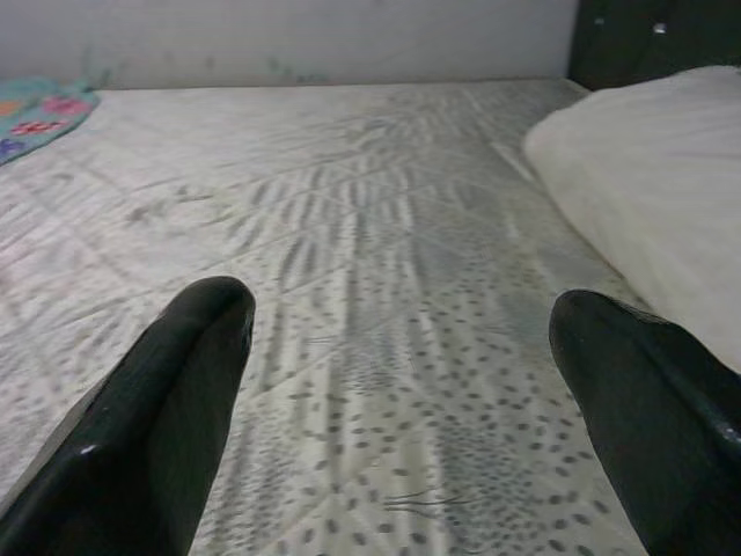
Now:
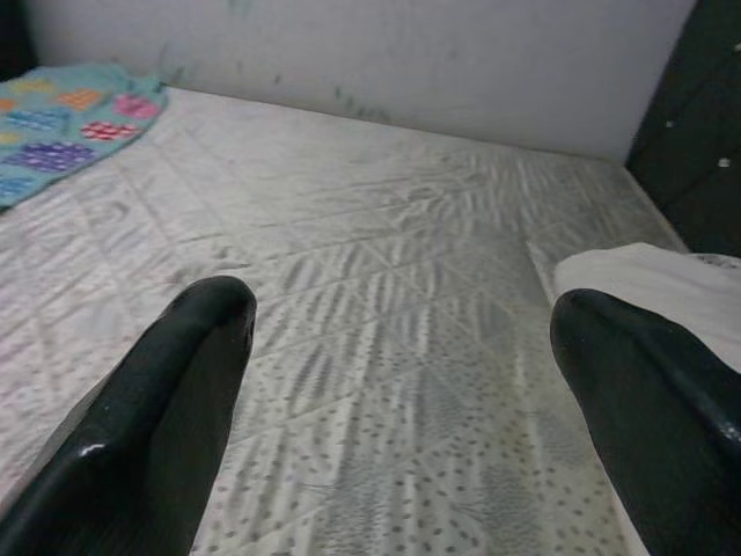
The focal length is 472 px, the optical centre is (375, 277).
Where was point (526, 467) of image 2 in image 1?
[541, 291]
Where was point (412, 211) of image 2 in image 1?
[370, 137]
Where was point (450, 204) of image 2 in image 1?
[407, 127]
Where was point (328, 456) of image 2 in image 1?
[331, 314]
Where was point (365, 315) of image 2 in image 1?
[342, 210]
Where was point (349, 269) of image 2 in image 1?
[316, 182]
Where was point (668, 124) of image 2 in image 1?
[597, 21]
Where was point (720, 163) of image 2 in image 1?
[657, 30]
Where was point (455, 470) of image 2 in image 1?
[469, 302]
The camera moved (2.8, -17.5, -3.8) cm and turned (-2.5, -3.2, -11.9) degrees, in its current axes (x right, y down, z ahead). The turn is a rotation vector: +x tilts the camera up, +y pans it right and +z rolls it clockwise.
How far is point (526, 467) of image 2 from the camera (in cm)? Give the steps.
In image 1: (541, 291)
Lens distortion: small
Without the rotation = (541, 291) rotated by (2.5, 3.2, 11.9) degrees = (566, 308)
Parallax in y = 308 - 467 = -159 px
Pixels from centre = 308 - 277 = 31 px
Depth = (focal length * move down - pixels from centre * move ahead) / parallax = (472 * (-17.5) - 31 * (-3.8)) / (-159) = (-8260 - (-117.8)) / (-159) = -8142.2 / (-159) = 51.2 cm
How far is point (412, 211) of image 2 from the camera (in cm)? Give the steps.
In image 1: (370, 137)
Lens distortion: small
Without the rotation = (370, 137) rotated by (2.5, 3.2, 11.9) degrees = (428, 119)
Parallax in y = 119 - 211 = -92 px
Pixels from centre = 119 - 277 = -158 px
Depth = (focal length * move down - pixels from centre * move ahead) / parallax = (472 * (-17.5) - (-158) * (-3.8)) / (-92) = (-8260 - 600.4) / (-92) = -8860.4 / (-92) = 96.3 cm
